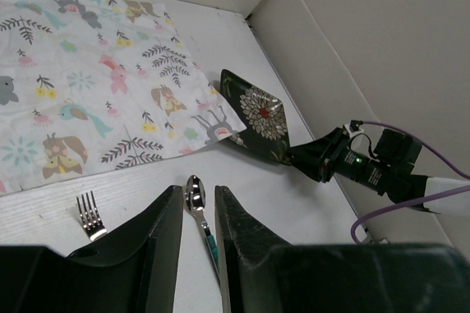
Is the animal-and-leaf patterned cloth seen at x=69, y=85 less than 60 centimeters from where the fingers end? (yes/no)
Yes
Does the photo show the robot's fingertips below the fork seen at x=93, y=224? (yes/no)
No.
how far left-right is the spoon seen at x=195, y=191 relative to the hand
1.6 centimeters left, approximately.
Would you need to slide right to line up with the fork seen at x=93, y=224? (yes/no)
No
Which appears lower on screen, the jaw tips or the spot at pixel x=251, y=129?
The jaw tips are lower in the picture.
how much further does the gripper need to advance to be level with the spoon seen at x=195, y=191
Approx. 19.0 centimeters.
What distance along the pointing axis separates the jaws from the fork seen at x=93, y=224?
The fork seen at x=93, y=224: 10.6 centimeters.
